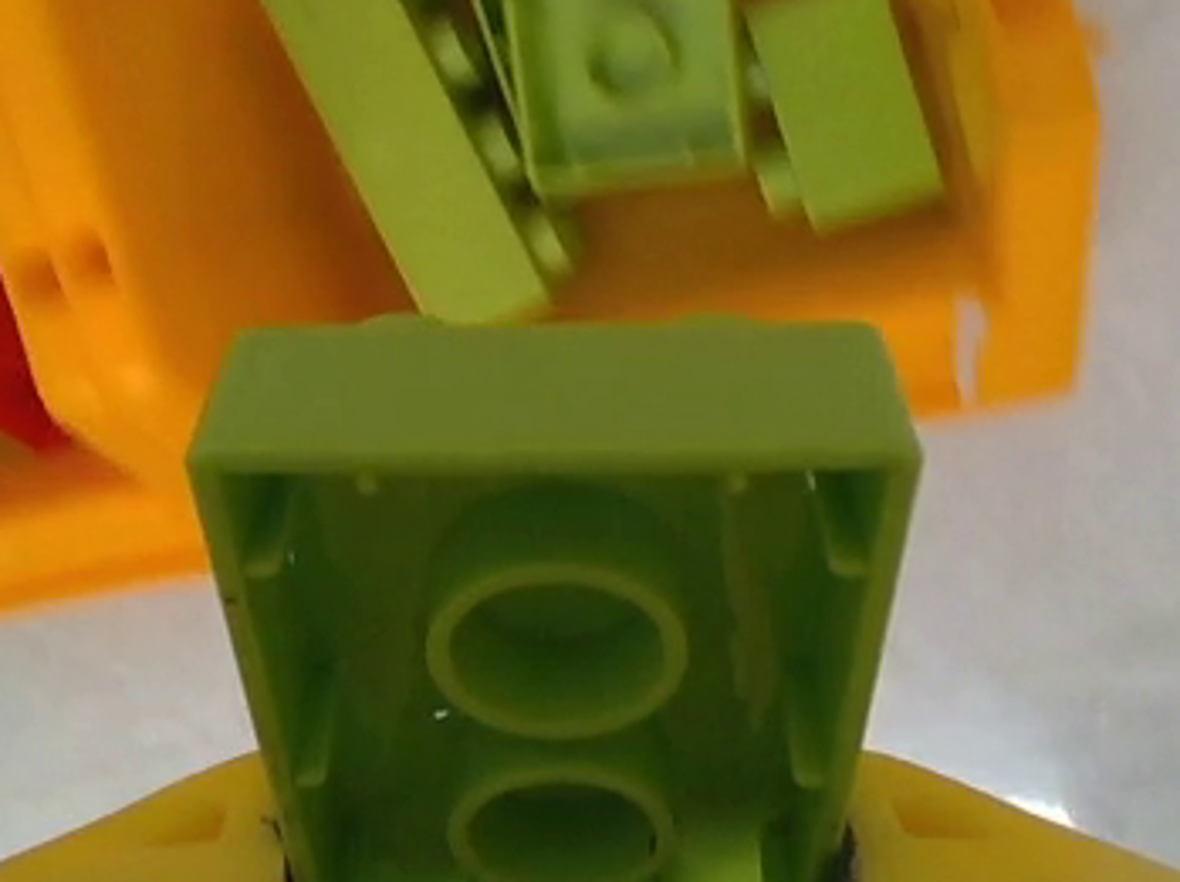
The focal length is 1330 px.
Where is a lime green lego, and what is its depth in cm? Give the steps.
Position in the image: (562, 579)
Edge pixels: (255, 719), (863, 719)
Size in the image = 863 - 255 = 608 px
True size ≈ 3.2 cm
Distance = focal length · true size / size in the image = 1330 · 3.2 / 608 = 7.0 cm
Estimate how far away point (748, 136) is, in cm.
19.0
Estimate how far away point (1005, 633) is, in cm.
23.0
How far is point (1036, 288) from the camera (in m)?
0.166
